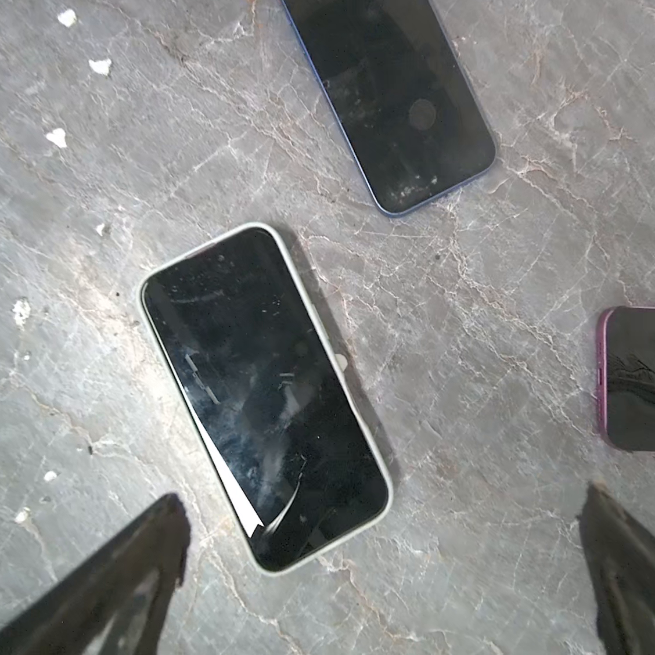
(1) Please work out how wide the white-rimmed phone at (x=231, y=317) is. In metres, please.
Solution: It measures about 0.073 metres.
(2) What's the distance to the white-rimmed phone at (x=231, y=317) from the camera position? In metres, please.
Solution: About 0.192 metres from the camera.
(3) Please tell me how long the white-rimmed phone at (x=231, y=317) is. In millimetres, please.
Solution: My estimate is 150 millimetres.
